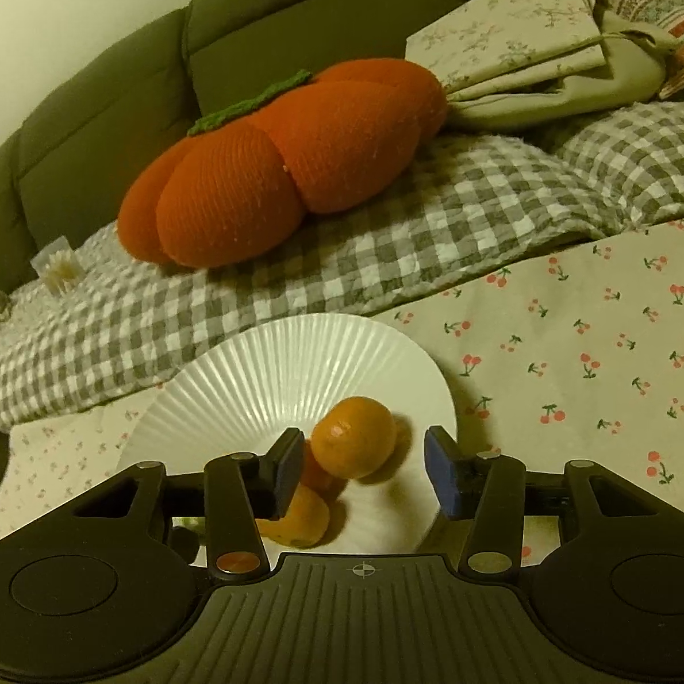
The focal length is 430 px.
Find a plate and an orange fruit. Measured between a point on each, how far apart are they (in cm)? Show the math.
Plate: pixel (276, 376), depth ≈ 28.2 cm
Orange fruit: pixel (353, 441), depth ≈ 19.2 cm
Gap in the image plane ≈ 5.8 cm
Depth gap = 28.2 - 19.2 = 9.0 cm
Straight-line distance = √(gap in the image plane² + depth gap²) = √(5.8² + 9.0²) = 10.7 cm
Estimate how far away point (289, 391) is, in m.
0.274
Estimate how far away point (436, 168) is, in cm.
37.5
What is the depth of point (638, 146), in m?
0.306
